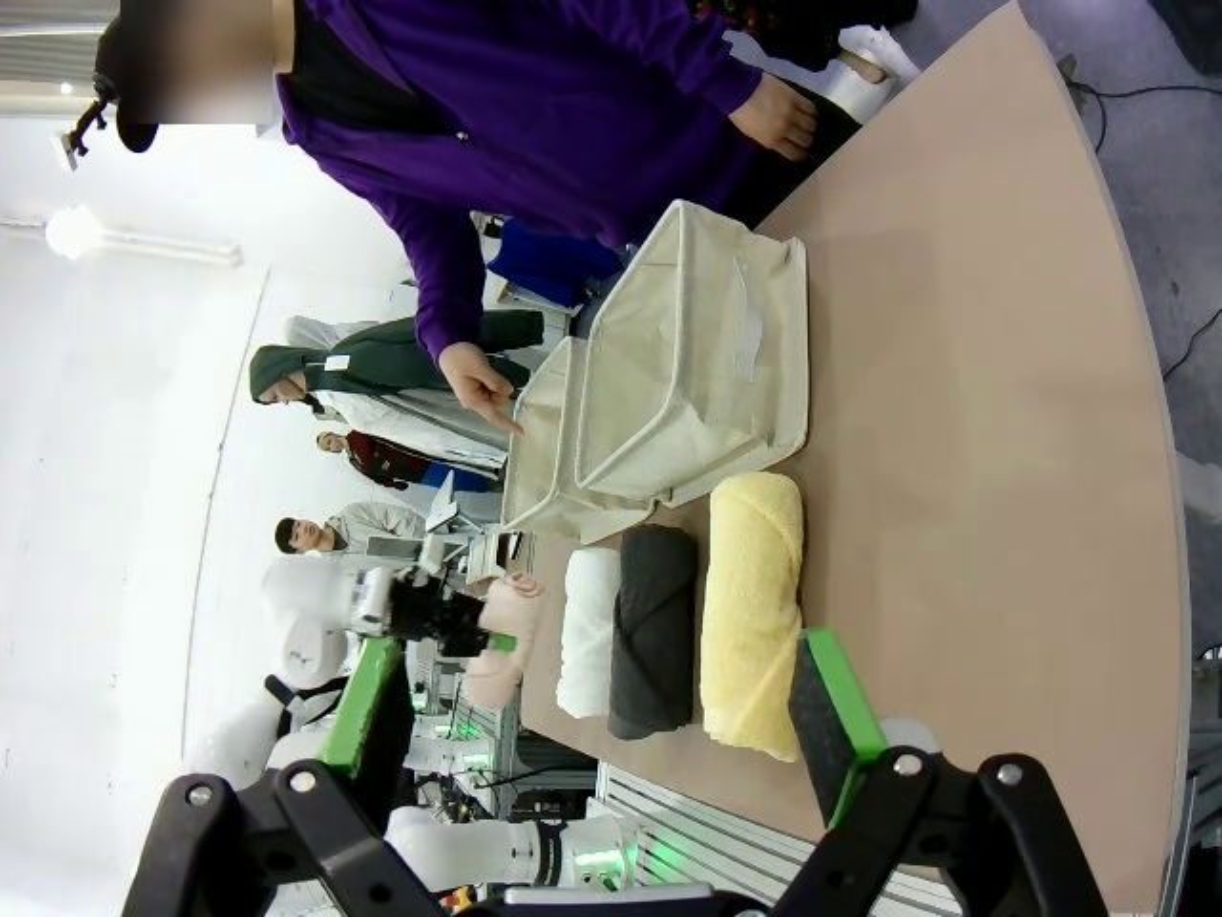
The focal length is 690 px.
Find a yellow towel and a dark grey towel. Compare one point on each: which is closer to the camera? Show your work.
Yellow towel: pixel (753, 619), depth ≈ 50.8 cm
Dark grey towel: pixel (659, 558), depth ≈ 69.4 cm
Compare the depths: 50.8 < 69.4
Answer: yellow towel
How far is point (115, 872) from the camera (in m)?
3.571
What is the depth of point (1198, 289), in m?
0.871
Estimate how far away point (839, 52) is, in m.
1.745
